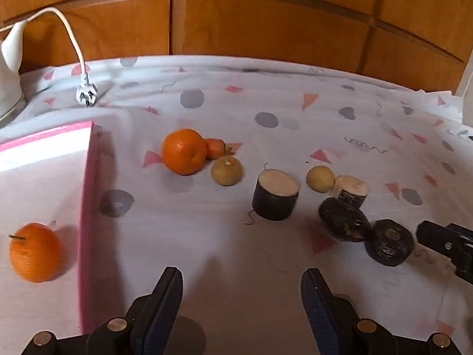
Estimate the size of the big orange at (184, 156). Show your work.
Physical size: about 4.0 cm
Endpoints: (184, 129), (184, 175)
Size in the image = 175 - 129 = 46 px
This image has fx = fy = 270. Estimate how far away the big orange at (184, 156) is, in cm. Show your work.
Depth = focal length * physical size / size in the image = 270 * 4.0 / 46 = 23.5 cm
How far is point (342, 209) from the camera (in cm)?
19.3
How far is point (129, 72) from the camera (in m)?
0.381
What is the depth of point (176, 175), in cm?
23.4
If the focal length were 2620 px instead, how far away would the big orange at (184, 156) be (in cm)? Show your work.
Depth = focal length * physical size / size in the image = 2620 * 4.0 / 46 = 227.8 cm
